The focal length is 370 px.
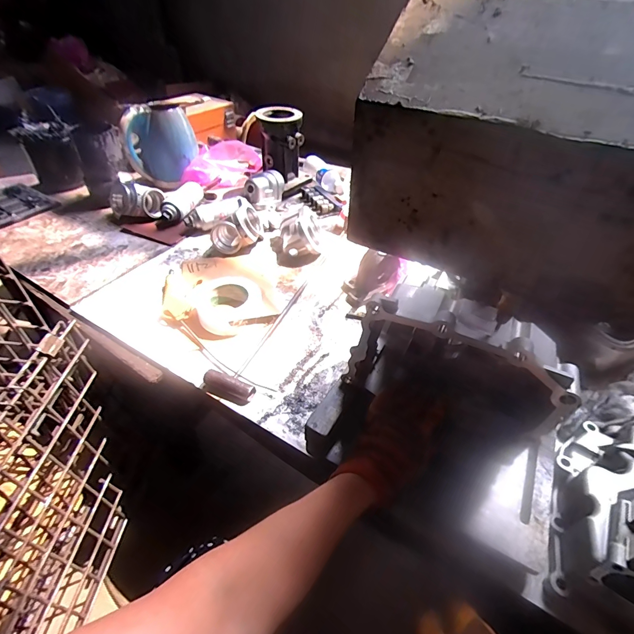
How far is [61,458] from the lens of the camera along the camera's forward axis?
658 millimetres

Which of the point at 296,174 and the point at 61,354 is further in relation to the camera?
the point at 296,174

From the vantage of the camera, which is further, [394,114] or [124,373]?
[124,373]

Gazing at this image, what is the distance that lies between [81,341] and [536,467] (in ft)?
2.431

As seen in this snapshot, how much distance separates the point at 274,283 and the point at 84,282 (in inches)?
15.30

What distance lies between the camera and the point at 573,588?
403 mm

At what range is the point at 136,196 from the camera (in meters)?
0.915

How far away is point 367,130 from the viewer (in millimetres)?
241

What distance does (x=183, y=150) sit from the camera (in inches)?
42.71

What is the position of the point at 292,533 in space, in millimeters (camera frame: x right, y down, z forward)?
(-22, 197, 337)

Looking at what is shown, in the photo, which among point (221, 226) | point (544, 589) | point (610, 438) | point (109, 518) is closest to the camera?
point (544, 589)

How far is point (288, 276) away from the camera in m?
0.826

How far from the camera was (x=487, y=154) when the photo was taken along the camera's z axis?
218 mm

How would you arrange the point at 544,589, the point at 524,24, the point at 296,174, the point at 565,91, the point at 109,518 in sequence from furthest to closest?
the point at 296,174, the point at 109,518, the point at 544,589, the point at 524,24, the point at 565,91

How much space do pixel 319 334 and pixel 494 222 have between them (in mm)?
472

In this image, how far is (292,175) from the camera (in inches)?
43.40

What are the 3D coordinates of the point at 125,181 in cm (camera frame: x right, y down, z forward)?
(-51.8, -36.7, 100.6)

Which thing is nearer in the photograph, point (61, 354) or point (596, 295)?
point (596, 295)

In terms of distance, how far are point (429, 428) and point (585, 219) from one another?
300 mm

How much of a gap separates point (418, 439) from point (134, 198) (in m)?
0.864

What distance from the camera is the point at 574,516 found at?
0.425m

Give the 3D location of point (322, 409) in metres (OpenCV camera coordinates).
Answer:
(0.007, 0.122, 0.491)

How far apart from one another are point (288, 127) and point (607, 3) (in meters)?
0.894
